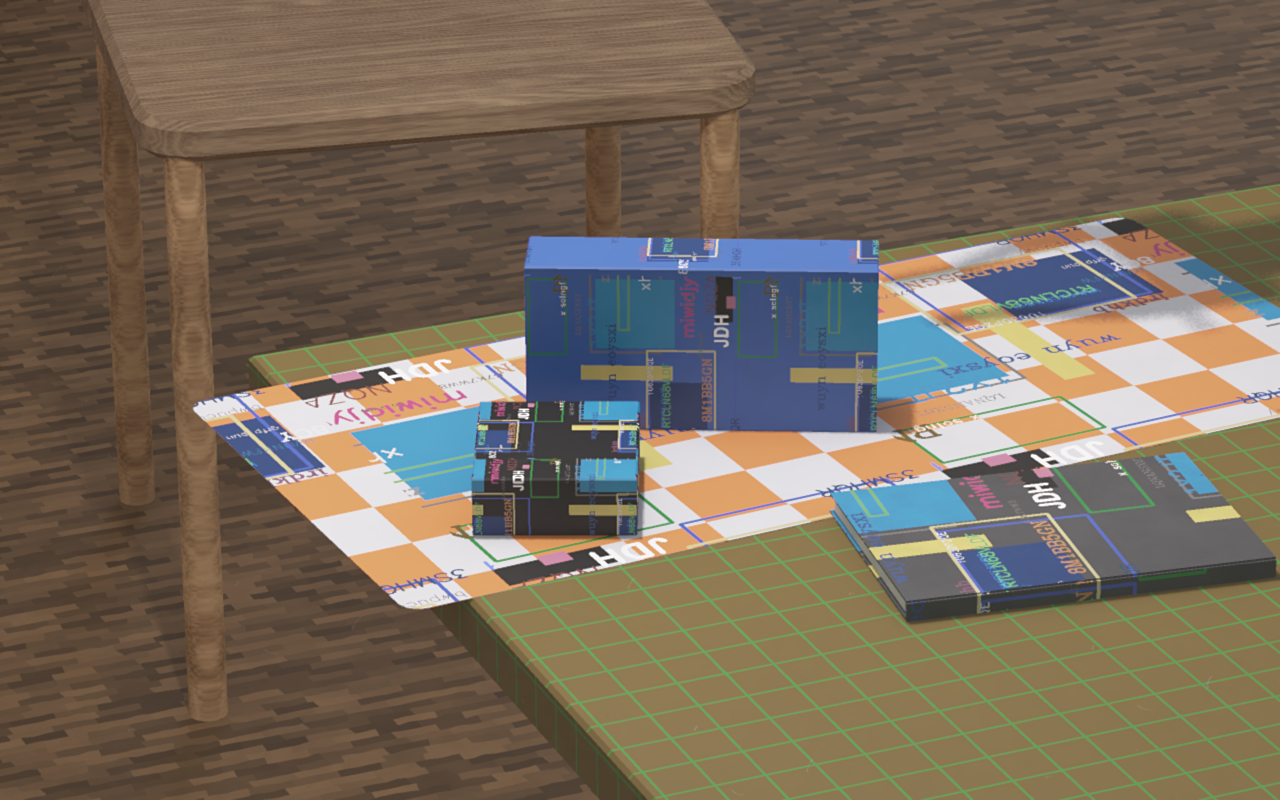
the box near <556, 468> / the book near <1049, 536> distance	0.23 m
the box near <556, 468>-the point at <1153, 173> closer to camera	the box near <556, 468>
distance from the point at <624, 262> to the point at <19, 725>	1.30 m
Euclidean the point at <462, 639>–the point at <1153, 173>	2.39 m
the point at <492, 326>–the point at <742, 401> distance	0.18 m
